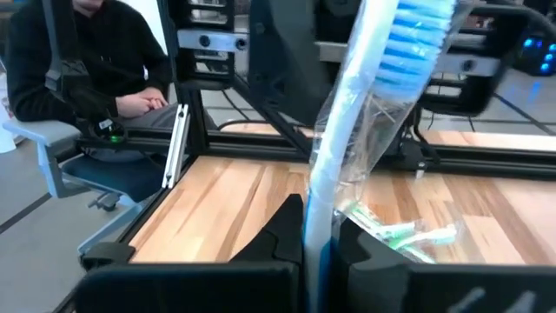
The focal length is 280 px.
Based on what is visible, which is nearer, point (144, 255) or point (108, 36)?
point (144, 255)

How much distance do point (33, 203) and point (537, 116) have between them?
13.879ft

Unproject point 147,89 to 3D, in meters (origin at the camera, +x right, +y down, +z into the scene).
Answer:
(-0.545, -0.280, 1.170)

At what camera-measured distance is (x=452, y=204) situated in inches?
16.75

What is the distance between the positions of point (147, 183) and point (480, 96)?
1.136 metres

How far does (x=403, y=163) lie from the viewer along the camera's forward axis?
492 millimetres

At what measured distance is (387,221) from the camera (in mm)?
398

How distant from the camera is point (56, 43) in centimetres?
50.7

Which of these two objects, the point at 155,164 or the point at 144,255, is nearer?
the point at 144,255

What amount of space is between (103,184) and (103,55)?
1.610ft

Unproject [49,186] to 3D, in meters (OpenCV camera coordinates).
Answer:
(-0.880, 0.114, 1.076)

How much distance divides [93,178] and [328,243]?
1.262m

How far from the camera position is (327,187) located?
70mm

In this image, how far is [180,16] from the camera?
155mm

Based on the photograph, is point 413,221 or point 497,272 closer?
point 497,272

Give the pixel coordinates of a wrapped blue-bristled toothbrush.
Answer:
[408,43]

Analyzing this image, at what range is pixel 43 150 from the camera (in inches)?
40.35

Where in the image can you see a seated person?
[87,69]

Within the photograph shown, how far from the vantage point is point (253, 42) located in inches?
5.38
